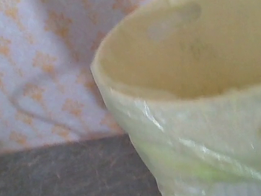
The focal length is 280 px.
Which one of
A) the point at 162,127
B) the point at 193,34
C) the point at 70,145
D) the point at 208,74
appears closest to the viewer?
the point at 162,127

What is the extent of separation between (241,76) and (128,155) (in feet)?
0.95

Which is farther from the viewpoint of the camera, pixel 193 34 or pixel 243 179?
pixel 193 34

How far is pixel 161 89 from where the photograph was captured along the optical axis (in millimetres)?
433

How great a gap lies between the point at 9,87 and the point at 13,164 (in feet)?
0.72

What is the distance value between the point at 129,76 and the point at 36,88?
1.100 feet

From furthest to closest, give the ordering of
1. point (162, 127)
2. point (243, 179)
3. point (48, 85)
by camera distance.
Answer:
point (48, 85) > point (162, 127) > point (243, 179)

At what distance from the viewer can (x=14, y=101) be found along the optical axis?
2.222 feet

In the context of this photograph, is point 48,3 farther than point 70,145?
No

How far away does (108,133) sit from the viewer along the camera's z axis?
2.239ft

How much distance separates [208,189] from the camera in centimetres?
23.9

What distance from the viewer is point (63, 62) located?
0.58 metres

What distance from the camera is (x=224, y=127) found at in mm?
183

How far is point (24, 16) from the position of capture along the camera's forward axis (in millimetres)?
530

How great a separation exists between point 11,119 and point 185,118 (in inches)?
24.67

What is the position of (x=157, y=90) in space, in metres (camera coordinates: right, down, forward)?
(0.040, -0.011, 0.424)

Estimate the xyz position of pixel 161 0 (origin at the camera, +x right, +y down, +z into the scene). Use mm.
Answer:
(43, -133, 393)

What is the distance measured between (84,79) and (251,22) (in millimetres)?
340

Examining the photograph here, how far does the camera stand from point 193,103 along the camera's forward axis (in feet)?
0.63

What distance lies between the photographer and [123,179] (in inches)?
21.98

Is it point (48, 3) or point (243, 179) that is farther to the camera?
point (48, 3)

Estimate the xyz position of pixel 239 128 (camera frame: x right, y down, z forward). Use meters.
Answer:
(0.070, 0.020, 0.178)

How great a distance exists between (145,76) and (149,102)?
19.5 centimetres
